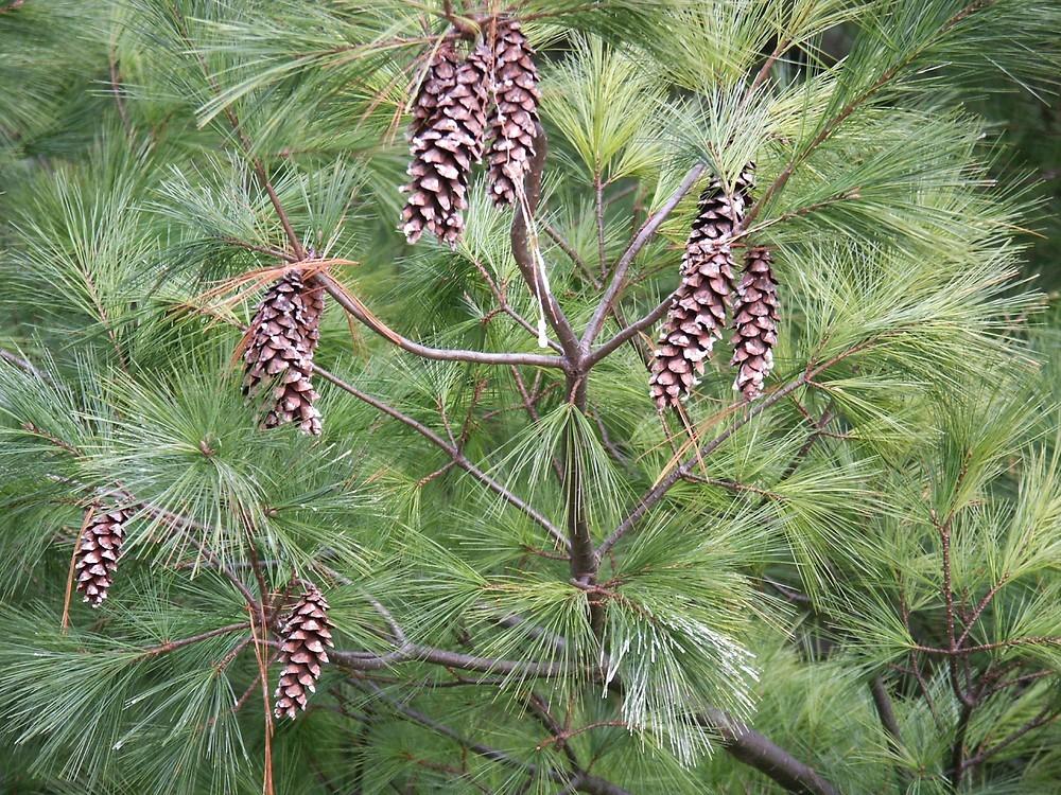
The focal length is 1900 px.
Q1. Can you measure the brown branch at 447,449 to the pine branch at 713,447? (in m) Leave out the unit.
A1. 0.21

